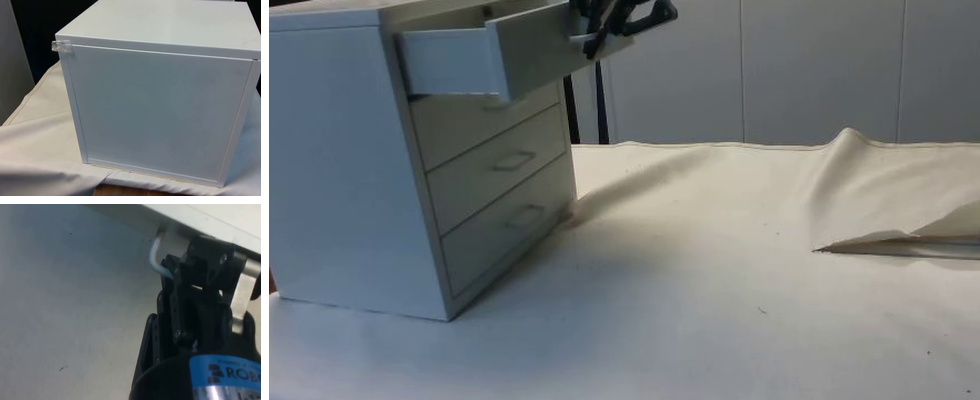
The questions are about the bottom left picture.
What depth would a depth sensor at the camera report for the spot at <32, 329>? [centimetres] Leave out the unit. 52.6
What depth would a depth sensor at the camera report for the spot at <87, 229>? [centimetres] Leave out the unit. 51.9
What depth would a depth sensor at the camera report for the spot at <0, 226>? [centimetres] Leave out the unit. 51.2
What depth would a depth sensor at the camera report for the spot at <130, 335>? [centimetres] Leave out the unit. 53.5
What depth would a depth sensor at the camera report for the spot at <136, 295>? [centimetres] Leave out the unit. 53.1
